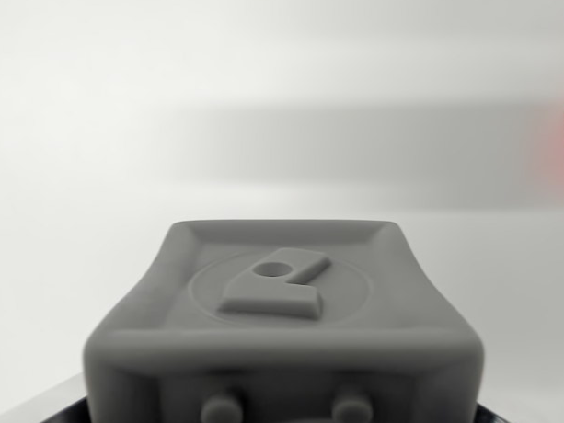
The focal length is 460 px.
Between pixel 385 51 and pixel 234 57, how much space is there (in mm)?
81

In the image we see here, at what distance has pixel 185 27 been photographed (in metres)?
0.250

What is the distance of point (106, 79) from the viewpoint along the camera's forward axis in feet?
0.847

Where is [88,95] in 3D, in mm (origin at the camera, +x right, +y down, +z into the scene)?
(-106, -64, 261)

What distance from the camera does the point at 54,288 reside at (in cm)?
29.4

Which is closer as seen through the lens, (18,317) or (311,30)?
(311,30)

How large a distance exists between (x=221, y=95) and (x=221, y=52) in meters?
0.022

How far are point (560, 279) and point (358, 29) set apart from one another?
19.3cm

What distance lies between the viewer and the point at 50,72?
258 mm

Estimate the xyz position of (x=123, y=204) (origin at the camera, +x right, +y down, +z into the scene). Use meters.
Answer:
(-0.093, -0.004, 0.278)

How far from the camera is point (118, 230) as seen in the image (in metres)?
0.282

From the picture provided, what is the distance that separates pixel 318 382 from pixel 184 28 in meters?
0.227

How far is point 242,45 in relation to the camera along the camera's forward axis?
0.251 m

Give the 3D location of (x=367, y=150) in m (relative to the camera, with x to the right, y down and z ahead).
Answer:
(0.049, -0.035, 0.265)

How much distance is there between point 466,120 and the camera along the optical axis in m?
0.259

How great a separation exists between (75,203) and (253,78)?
128mm

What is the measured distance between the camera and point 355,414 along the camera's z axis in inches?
2.61

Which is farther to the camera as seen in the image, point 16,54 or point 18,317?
point 18,317

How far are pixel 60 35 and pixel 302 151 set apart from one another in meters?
0.143

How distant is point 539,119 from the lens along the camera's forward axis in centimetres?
25.7

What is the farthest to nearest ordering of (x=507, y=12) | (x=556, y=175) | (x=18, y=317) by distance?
(x=18, y=317)
(x=556, y=175)
(x=507, y=12)

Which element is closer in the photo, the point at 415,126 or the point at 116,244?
the point at 415,126

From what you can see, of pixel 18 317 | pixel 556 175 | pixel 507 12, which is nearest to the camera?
pixel 507 12
